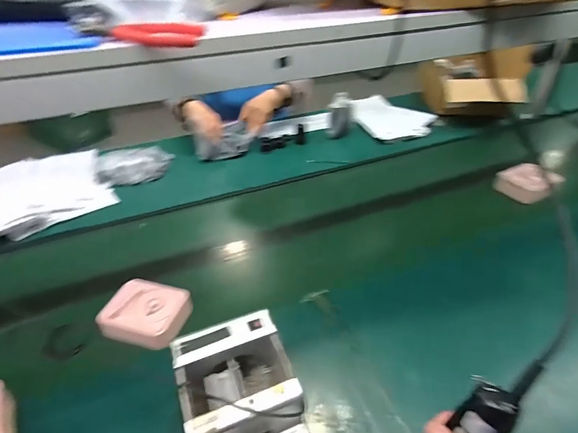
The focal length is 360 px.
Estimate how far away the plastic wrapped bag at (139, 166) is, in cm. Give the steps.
Opposite edges: (95, 168), (173, 159)
True size ≈ 22.5 cm
Size in pixels = √((173 − 95)² + (168 − 159)²) = 79 px
Depth = focal length × true size / size in pixels = 360 × 22.5 / 79 = 102.5 cm
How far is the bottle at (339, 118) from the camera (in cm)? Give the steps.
Opposite edges: (340, 92), (339, 138)
True size ≈ 15.2 cm
Size in pixels = √((340 − 339)² + (138 − 92)²) = 46 px
Depth = focal length × true size / size in pixels = 360 × 15.2 / 46 = 119.0 cm
